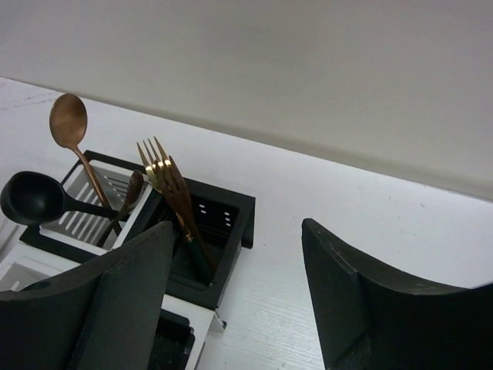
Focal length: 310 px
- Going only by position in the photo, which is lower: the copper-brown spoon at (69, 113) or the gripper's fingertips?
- the gripper's fingertips
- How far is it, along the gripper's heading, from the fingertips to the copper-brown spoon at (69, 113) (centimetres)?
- 16 cm
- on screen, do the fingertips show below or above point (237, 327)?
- above
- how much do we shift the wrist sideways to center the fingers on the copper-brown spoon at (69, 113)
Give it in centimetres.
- 17 cm to the left
